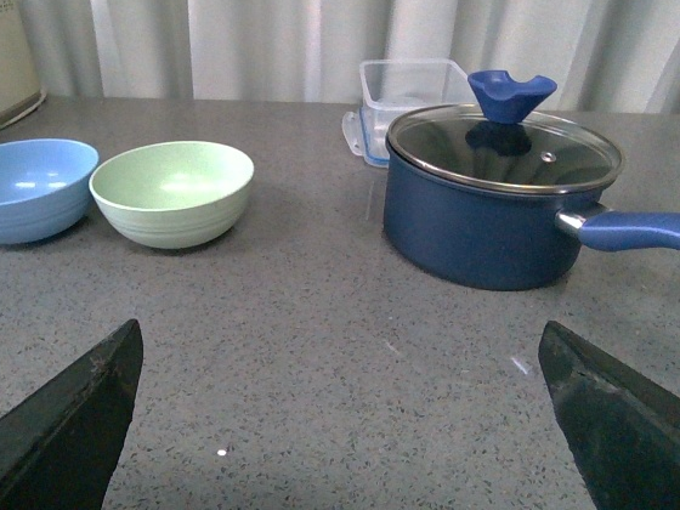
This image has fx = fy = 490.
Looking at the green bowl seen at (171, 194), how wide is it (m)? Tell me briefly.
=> Somewhere near 0.126 metres.
